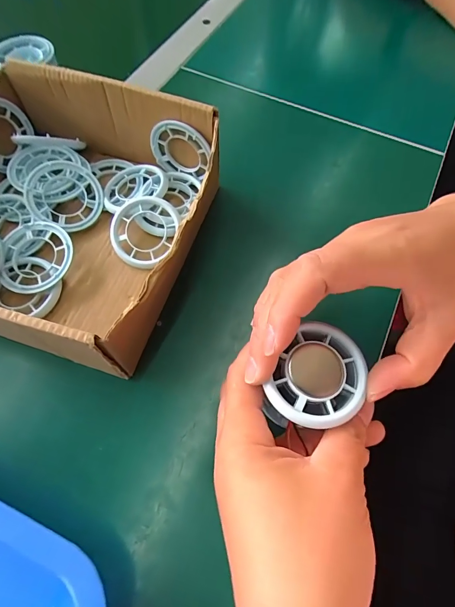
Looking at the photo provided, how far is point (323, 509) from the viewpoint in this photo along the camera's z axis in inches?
5.54

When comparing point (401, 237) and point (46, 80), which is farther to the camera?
point (46, 80)

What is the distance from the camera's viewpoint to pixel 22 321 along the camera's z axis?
0.176m

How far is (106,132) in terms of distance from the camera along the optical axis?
0.302 meters

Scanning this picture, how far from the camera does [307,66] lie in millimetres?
656

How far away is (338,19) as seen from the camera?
1.732 feet

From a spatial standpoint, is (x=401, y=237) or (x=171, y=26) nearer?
(x=401, y=237)

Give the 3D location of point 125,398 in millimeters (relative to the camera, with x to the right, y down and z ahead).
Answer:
(-69, 65, 233)

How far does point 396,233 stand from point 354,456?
107 millimetres

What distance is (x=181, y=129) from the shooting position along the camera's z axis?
0.862 feet

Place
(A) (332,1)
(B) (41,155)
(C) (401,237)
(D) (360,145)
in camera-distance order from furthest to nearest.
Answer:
(A) (332,1), (D) (360,145), (B) (41,155), (C) (401,237)

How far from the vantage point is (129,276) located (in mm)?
269

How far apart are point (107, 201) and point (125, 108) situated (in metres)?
0.074

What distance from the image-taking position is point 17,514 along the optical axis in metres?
0.175

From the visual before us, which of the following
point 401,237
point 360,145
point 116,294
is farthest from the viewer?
point 360,145

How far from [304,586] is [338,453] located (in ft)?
0.181

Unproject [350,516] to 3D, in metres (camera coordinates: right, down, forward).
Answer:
(0.051, 0.088, 0.141)

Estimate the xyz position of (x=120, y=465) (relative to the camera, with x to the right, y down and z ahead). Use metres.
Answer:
(-0.066, 0.100, 0.213)

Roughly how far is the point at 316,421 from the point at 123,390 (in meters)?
0.132

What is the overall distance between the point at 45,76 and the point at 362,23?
0.508m

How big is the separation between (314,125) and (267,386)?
0.316m

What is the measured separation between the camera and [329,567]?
0.422 ft
